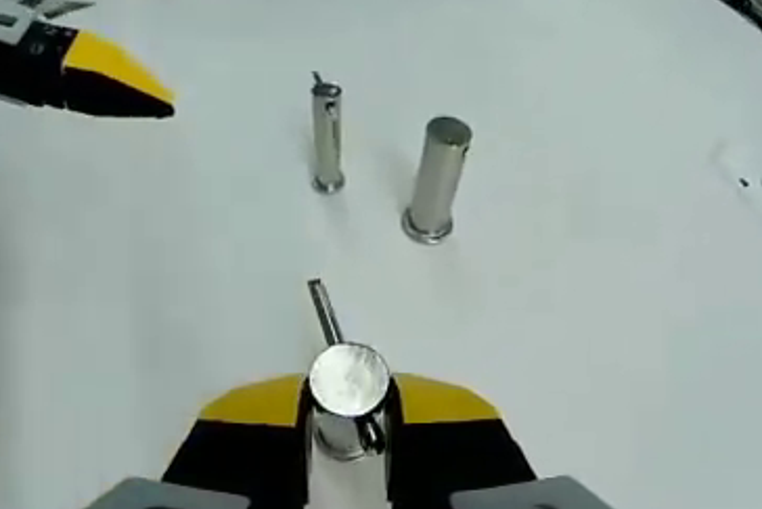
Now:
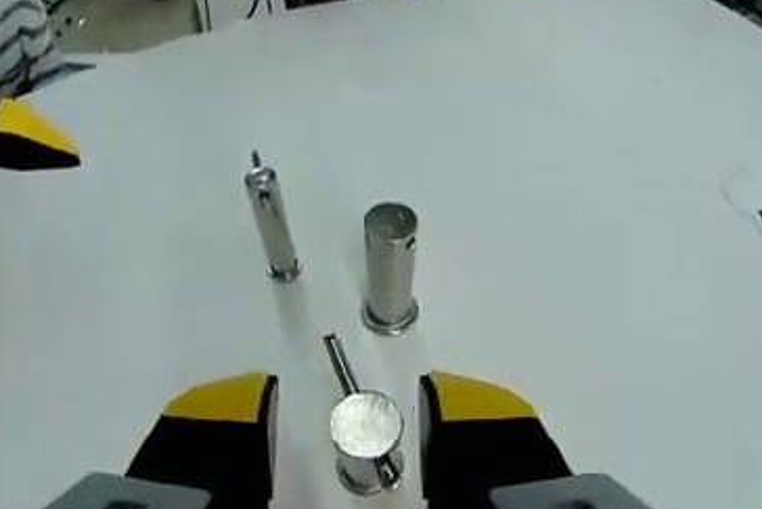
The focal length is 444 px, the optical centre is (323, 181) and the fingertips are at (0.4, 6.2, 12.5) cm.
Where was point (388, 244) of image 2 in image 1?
[445, 150]
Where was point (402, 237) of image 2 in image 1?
[459, 145]
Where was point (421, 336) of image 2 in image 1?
[456, 247]
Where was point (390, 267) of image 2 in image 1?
[441, 175]
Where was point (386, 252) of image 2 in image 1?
[441, 158]
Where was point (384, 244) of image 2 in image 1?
[442, 150]
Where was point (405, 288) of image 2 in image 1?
[447, 200]
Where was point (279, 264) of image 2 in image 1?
[325, 176]
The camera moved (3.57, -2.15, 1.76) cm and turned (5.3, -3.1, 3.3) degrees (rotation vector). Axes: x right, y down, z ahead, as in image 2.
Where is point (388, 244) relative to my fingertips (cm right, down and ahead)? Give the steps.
Same point in image 1: (445, 150)
Lens distortion: small
Corrected for the turn = (445, 150) rotated by (-5.3, 3.1, -3.3) degrees = (470, 183)
Disparity in x = 470 − 388 = 82 px
Pixels from centre = 470 − 323 = 147 px
Depth = (focal length × move right − pixels from centre × move ahead) / disparity = (444 × 3.57 − 147 × 1.76) / 82 = (1585.08 − 258.72) / 82 = 1326.36 / 82 = 16.2 cm
Right of the camera = (x − centre x) × depth / focal length = (388 − 323) × 16.2 / 444 = 2.4 cm
Down from the camera = (y − centre y) × depth / focal length = (244 − 181) × 16.2 / 444 = 2.3 cm
Offset = (right, down, depth) − fingertips = (2.4, 2.3, 16.2) − (0.4, 6.2, 12.5) = (2.0, -3.9, 3.7) cm
Would closing now pinch that exact spot? no
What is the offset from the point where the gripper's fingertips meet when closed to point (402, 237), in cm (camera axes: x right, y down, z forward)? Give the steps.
Same point in image 1: (459, 145)
Lens distortion: small
Corrected for the turn = (459, 145) rotated by (-5.3, 3.1, -3.3) degrees = (484, 177)
Disparity in x = 484 − 402 = 82 px
Pixels from centre = 484 − 323 = 161 px
Depth = (focal length × move right − pixels from centre × move ahead) / disparity = (444 × 3.57 − 161 × 1.76) / 82 = (1585.08 − 283.36) / 82 = 1301.72 / 82 = 15.9 cm
Right of the camera = (x − centre x) × depth / focal length = (402 − 323) × 15.9 / 444 = 2.8 cm
Down from the camera = (y − centre y) × depth / focal length = (237 − 181) × 15.9 / 444 = 2.0 cm
Offset = (right, down, depth) − fingertips = (2.8, 2.0, 15.9) − (0.4, 6.2, 12.5) = (2.4, -4.2, 3.4) cm
Would closing now pinch that exact spot? no
